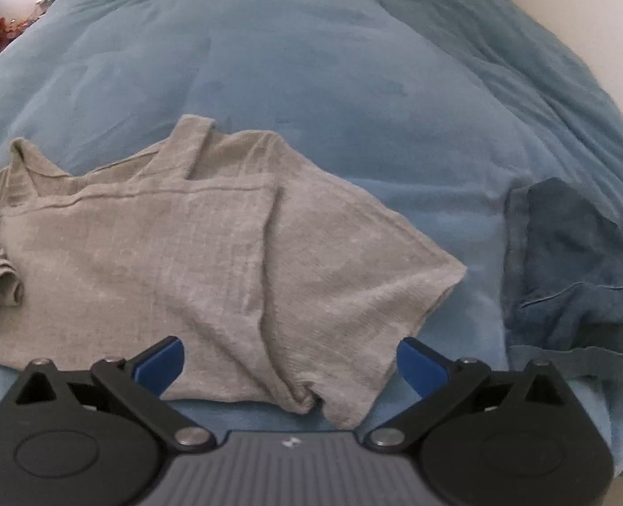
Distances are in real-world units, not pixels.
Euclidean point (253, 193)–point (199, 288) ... 0.08 meters
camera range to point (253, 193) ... 0.25 meters
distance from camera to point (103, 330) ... 0.20 meters
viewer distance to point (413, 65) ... 0.35 meters
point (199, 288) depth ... 0.21 meters
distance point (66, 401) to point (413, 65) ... 0.44 meters
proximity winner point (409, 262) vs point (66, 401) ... Point (66, 401)
